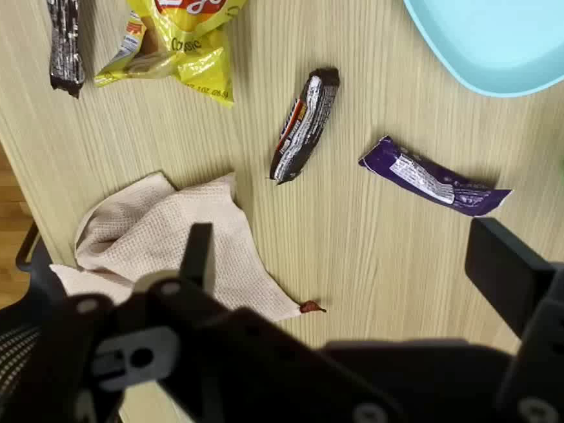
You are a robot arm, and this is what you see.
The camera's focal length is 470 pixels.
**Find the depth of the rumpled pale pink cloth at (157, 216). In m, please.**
0.52 metres

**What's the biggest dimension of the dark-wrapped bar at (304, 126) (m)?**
0.12 metres

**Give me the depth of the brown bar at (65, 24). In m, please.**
0.42 metres

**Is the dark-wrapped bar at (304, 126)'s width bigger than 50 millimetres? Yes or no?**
No

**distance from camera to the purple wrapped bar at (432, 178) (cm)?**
46 centimetres

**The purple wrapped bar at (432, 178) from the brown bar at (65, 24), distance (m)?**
0.37 metres

